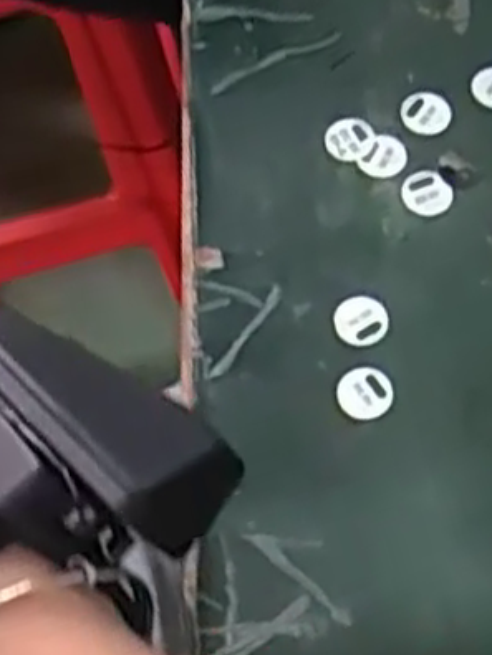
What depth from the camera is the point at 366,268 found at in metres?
0.372

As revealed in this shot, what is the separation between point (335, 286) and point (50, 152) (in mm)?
1128

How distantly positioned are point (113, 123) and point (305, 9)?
1.753ft

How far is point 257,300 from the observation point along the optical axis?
370 millimetres

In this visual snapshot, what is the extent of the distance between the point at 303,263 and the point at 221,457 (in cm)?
13.8

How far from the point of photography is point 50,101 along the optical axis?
1.407 meters

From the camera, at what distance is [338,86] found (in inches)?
16.16

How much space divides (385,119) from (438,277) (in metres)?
0.065

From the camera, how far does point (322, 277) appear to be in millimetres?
370

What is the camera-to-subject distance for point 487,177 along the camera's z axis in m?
0.389

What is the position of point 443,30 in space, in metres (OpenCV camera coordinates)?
(0.073, -0.109, 0.422)

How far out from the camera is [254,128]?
40.7cm

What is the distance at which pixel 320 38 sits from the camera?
0.423 metres

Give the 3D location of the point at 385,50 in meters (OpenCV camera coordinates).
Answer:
(0.051, -0.100, 0.417)

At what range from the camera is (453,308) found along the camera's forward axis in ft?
1.193

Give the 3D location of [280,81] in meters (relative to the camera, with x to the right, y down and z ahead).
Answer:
(0.013, -0.088, 0.416)

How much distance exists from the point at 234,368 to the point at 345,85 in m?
0.121
